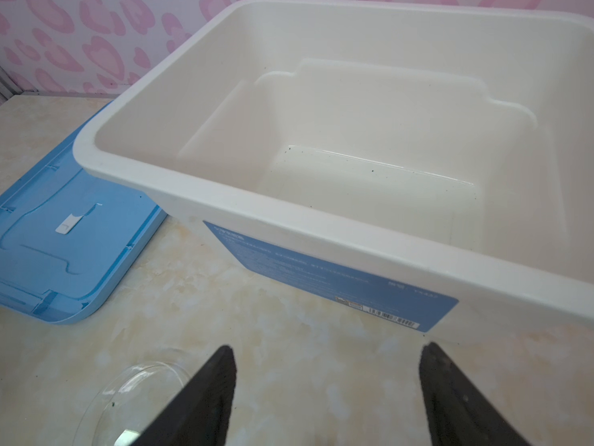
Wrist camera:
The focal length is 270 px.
Hit the blue lid near [44, 266] sideways toward the farthest side edge of the frame. Which way is that, right or left?
right
Which way should the gripper drift, right or left, to steer clear of the blue lid near [44, 266]?
right
